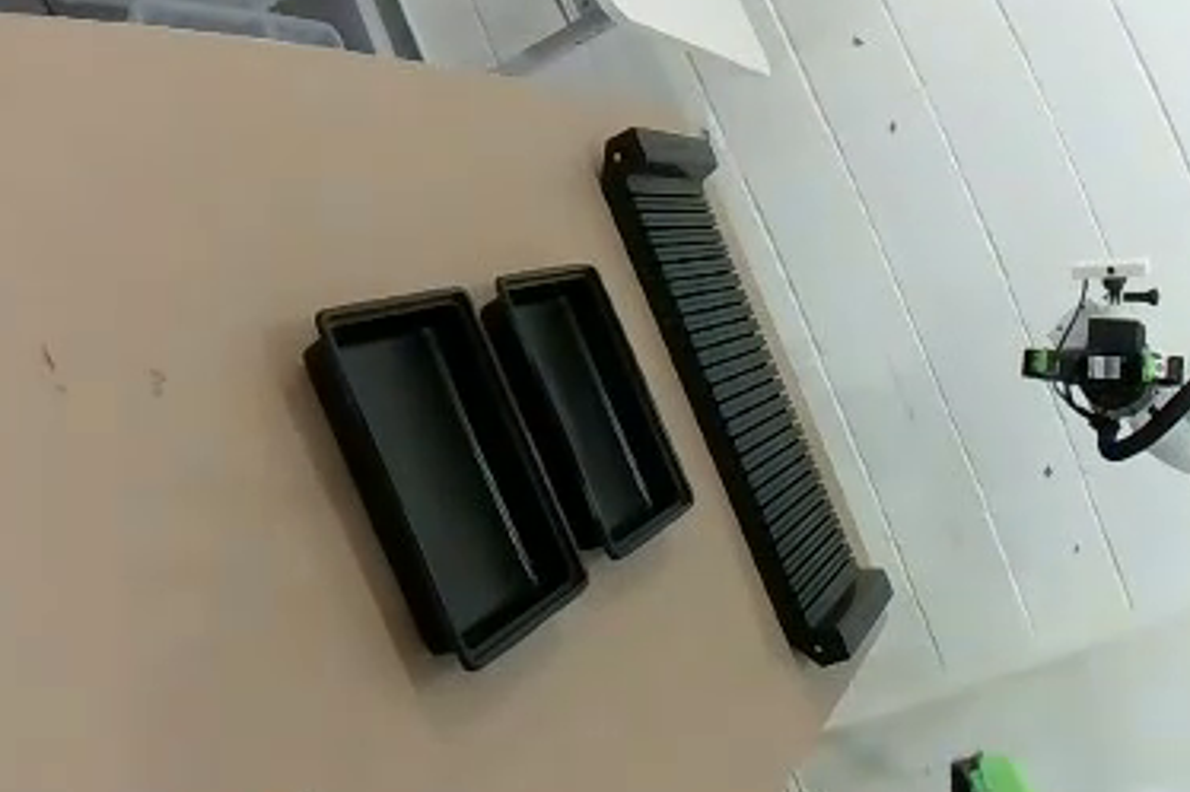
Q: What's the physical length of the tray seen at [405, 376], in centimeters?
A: ~19.0 centimeters
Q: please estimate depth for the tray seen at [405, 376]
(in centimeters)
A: ~62.0 centimeters
